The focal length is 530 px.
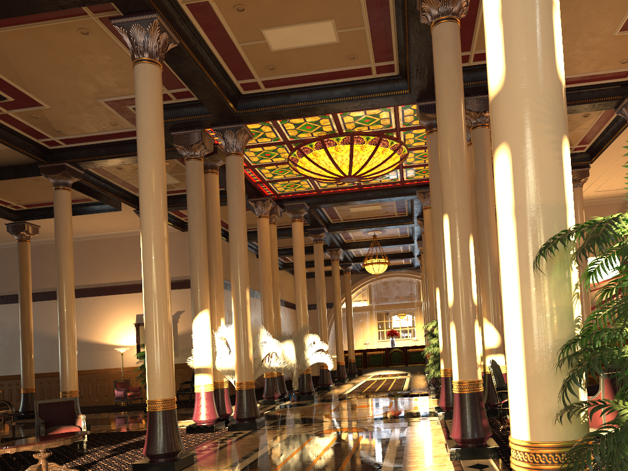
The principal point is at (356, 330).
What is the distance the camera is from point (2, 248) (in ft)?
65.9

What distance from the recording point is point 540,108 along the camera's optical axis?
239cm

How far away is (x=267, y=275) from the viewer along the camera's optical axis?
1519cm

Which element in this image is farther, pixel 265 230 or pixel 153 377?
pixel 265 230

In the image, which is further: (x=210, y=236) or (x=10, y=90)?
(x=210, y=236)

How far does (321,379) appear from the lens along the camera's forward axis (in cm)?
1919

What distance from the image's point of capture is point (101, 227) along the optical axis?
18.9 m

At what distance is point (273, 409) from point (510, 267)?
1185cm

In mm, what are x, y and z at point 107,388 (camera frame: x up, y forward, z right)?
(-2113, 19426, -9042)

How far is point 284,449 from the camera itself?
7822mm

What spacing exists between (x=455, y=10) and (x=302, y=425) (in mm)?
7209

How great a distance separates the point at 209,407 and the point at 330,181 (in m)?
6.34

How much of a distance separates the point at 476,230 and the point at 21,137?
371 inches

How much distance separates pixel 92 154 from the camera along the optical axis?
11600 mm

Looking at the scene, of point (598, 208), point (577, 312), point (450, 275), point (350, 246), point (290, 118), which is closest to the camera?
point (577, 312)

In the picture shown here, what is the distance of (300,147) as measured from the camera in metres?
12.1

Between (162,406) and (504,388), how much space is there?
4868mm

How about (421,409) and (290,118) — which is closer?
(290,118)

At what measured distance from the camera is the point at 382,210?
1865cm

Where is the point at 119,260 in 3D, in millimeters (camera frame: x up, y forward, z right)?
(2570, 19533, -8686)

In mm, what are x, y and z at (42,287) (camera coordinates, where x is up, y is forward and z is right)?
(1585, 19856, -11716)

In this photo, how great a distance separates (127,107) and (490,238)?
722 centimetres

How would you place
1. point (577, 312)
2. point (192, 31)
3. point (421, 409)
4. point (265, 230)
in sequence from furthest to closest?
1. point (265, 230)
2. point (421, 409)
3. point (192, 31)
4. point (577, 312)
